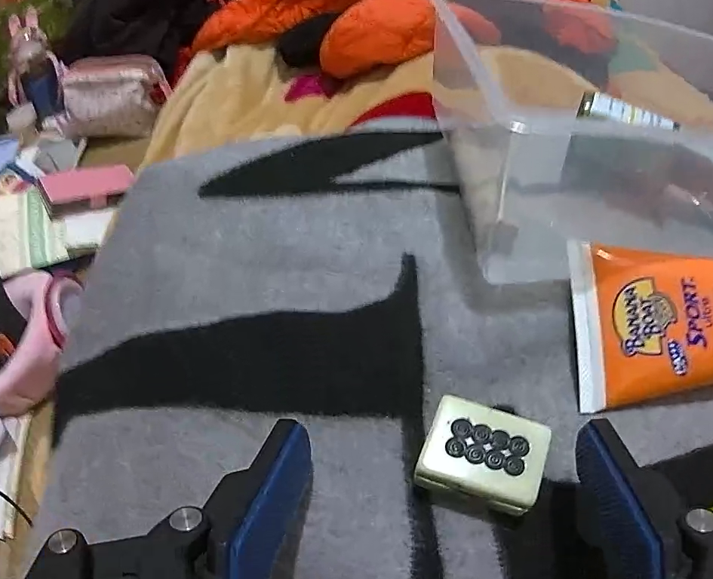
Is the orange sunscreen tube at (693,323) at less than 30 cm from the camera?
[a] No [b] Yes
b
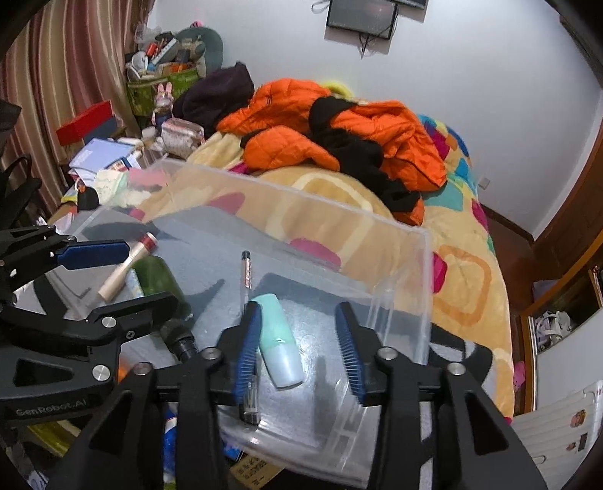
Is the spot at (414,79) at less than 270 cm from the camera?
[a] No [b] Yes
b
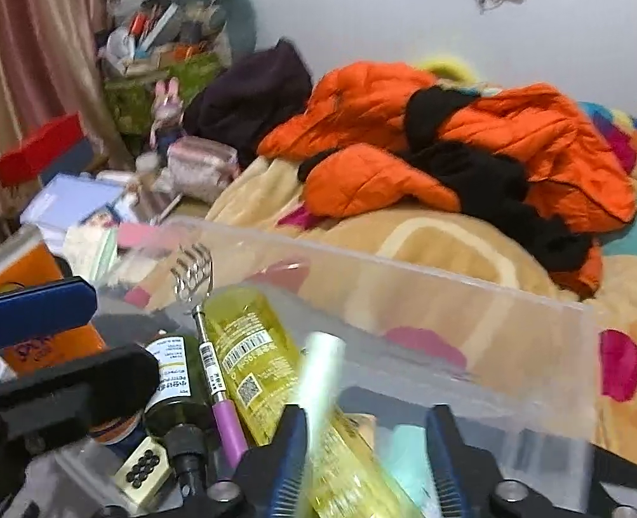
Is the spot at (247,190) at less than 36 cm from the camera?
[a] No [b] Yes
a
